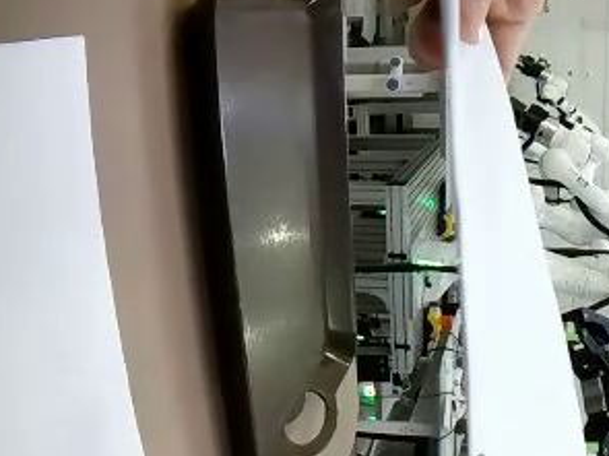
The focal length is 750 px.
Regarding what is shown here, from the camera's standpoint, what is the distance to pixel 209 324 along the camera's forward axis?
1.696ft

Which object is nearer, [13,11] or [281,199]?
[13,11]

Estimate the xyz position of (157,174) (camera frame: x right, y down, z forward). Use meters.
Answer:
(-0.088, -0.032, 0.443)

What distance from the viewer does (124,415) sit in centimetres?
40.7

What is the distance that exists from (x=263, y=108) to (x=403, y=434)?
216.4 centimetres

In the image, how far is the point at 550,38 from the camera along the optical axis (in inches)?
193.08

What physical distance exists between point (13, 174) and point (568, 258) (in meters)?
2.06

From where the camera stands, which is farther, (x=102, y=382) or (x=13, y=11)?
(x=102, y=382)

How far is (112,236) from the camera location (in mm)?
398

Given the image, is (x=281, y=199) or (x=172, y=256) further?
(x=281, y=199)

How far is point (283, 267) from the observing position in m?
0.65

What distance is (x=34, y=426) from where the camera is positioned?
0.33 m

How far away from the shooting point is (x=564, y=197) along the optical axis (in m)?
2.22

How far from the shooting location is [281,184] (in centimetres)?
63.7

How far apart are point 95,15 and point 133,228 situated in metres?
0.12

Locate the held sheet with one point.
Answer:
[504,285]

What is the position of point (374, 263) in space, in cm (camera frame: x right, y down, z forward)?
(22.9, 11.5, 244.7)

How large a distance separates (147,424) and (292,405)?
0.25 m
